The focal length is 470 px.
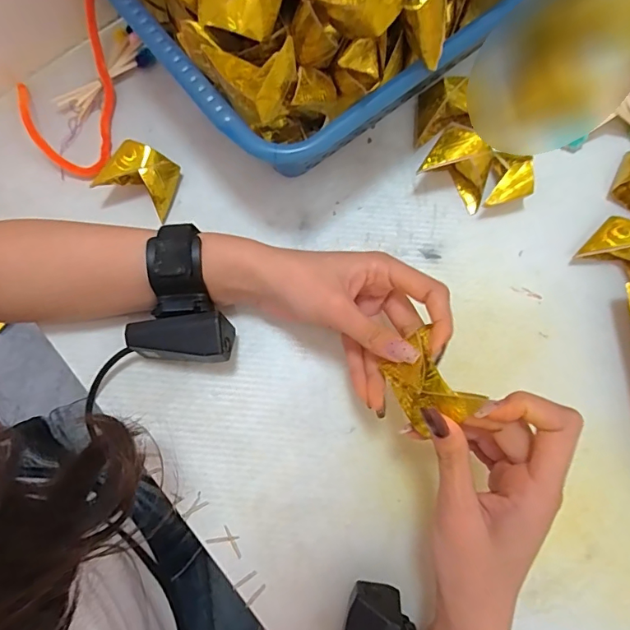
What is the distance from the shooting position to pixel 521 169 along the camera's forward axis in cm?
35.6

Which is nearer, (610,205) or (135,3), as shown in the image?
(135,3)

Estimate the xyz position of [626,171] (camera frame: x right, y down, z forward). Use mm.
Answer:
(245, -113, 369)

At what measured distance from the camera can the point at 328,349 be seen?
0.358m

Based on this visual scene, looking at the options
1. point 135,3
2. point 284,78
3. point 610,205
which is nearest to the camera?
point 284,78

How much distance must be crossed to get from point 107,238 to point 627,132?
417mm

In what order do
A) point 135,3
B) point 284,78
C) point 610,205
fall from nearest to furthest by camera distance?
point 284,78, point 135,3, point 610,205

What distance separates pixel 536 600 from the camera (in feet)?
1.037

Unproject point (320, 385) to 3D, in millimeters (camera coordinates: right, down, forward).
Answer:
(4, 52, 350)

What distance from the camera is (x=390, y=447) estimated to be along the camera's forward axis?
1.115ft

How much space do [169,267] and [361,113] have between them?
0.160m

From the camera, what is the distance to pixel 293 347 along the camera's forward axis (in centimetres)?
35.6

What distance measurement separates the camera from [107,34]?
0.410m

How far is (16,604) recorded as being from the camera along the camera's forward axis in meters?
0.210

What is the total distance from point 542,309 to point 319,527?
0.764 ft

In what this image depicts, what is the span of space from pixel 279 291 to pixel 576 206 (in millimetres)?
257

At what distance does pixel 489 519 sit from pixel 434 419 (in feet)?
0.194

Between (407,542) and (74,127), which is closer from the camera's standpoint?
(407,542)

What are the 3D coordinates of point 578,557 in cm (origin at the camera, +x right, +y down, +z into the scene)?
(18.1, 16.6, 32.2)

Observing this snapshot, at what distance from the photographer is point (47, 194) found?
389 millimetres

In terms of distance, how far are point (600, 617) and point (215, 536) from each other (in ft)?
0.870

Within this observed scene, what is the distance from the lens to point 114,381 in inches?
13.83
